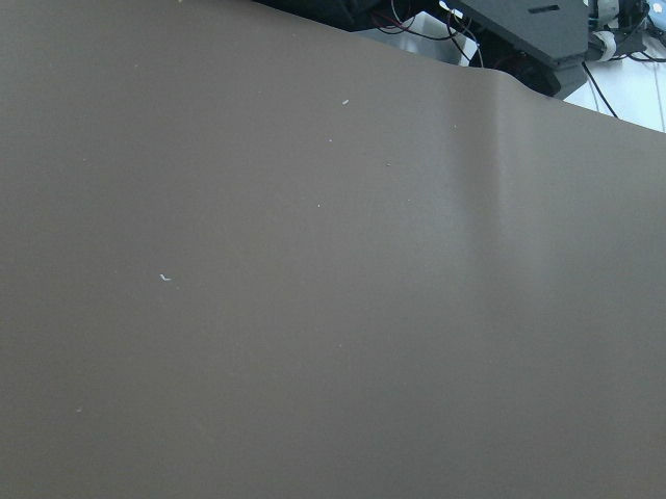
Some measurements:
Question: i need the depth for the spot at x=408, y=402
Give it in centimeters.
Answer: 36.6

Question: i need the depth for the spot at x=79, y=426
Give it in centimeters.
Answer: 29.8

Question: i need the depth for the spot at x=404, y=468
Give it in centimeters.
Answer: 35.1

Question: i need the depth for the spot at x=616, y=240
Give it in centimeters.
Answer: 47.5

